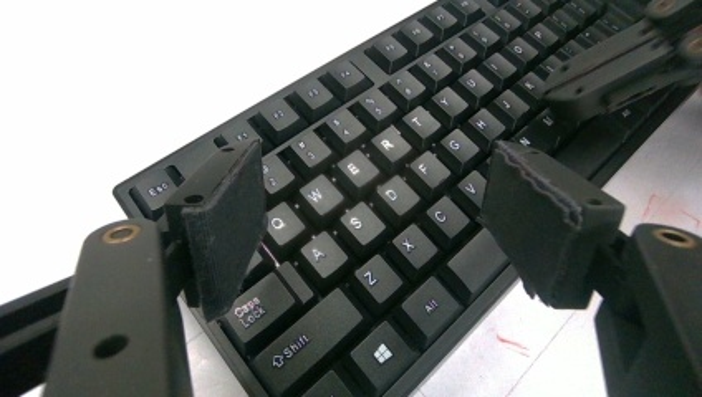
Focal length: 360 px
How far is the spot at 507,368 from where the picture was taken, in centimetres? ~13.8 centimetres
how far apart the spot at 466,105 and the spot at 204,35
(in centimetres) ~14.7 centimetres
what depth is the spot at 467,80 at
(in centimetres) ~17.1 centimetres
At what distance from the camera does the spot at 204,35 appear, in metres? ~0.199 metres
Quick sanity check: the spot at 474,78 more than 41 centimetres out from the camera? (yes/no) No
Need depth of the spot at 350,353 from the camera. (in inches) ~4.7 inches
